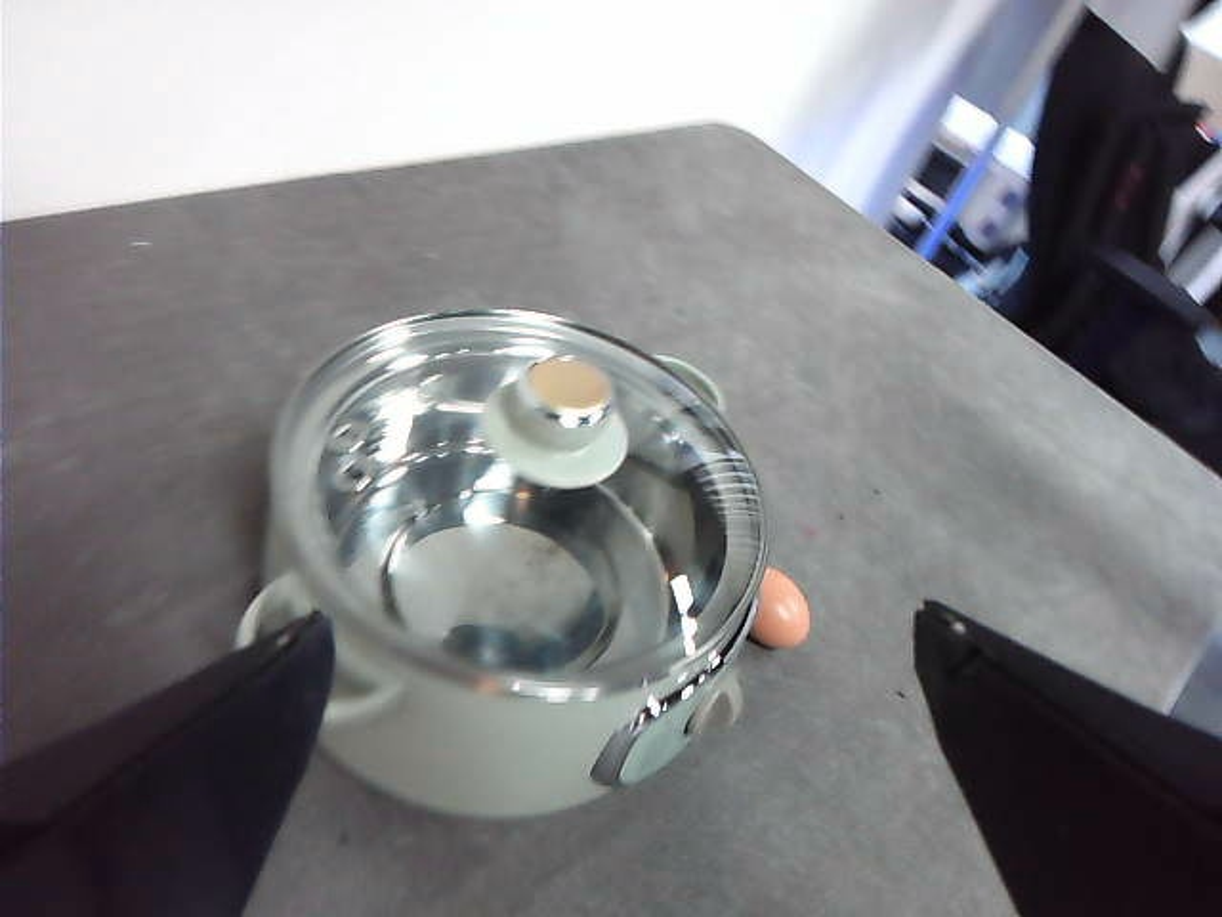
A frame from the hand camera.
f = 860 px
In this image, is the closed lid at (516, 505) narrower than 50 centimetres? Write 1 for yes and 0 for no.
1

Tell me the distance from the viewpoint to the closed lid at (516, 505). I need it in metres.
0.530 metres.

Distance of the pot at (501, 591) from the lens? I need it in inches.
19.8 inches.

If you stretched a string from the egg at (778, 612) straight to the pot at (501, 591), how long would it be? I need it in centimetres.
17.5 centimetres.

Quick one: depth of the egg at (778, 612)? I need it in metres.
0.548 metres.

